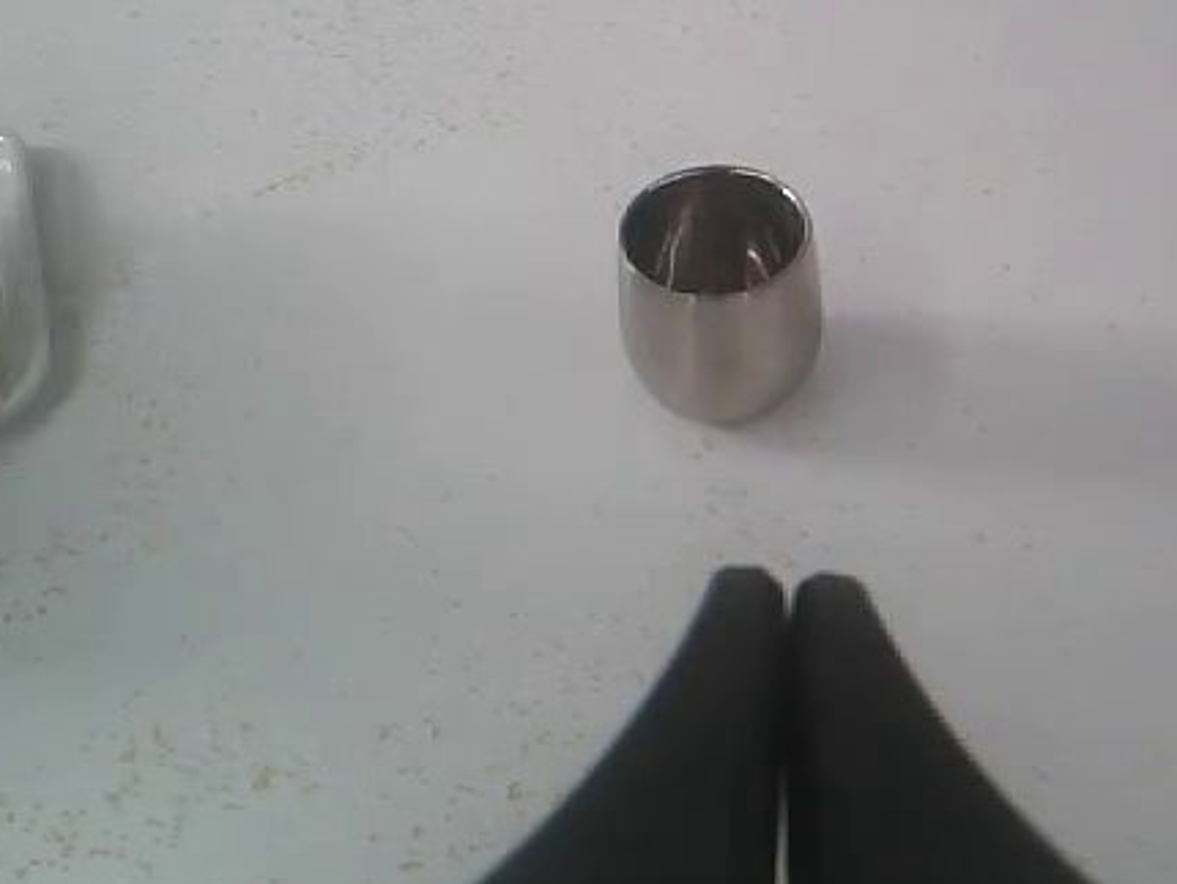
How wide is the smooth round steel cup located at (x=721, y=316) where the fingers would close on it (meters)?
Probably around 0.070 m.
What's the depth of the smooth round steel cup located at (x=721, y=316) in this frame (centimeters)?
Close to 45.0 cm.
